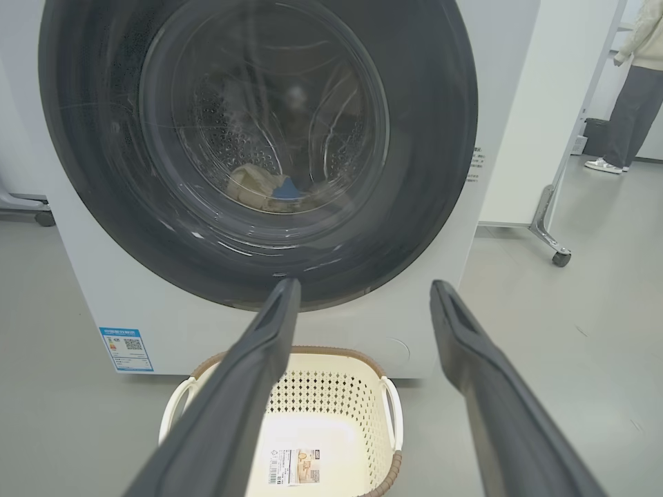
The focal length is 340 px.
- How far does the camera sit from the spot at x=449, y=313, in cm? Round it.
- That's 9 centimetres.
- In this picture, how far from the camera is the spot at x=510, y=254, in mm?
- The camera is 1123 millimetres from the spot at x=510, y=254.
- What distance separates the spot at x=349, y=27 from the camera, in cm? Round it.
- That's 35 centimetres.
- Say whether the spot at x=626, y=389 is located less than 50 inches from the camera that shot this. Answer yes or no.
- Yes.
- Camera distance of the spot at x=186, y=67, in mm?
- Somewhere near 403 millimetres.
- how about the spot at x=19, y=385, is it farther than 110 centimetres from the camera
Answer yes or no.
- No.
